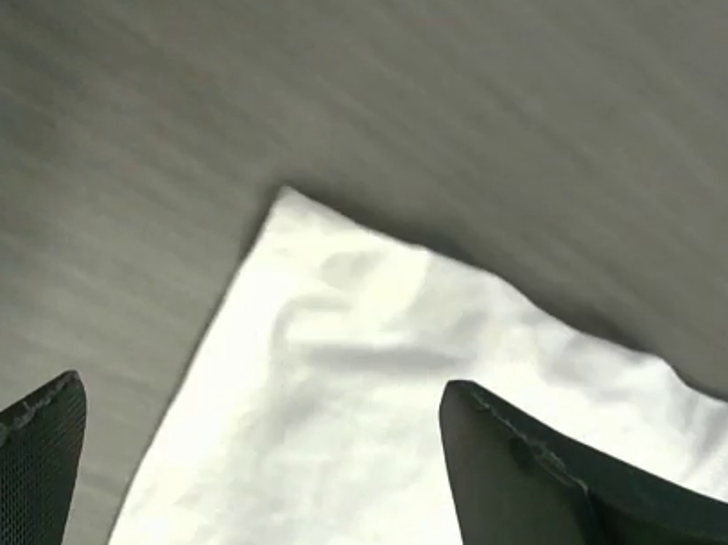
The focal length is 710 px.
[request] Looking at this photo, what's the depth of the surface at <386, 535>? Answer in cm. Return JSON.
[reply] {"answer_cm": 35.6}
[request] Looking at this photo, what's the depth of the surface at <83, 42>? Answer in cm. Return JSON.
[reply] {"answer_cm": 24.0}
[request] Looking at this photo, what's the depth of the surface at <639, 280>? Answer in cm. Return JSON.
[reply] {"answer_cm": 37.4}
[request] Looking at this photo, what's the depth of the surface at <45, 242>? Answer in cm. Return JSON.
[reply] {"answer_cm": 25.2}
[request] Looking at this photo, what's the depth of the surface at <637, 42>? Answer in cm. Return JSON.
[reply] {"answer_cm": 33.2}
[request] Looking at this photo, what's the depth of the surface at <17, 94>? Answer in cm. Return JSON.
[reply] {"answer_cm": 23.5}
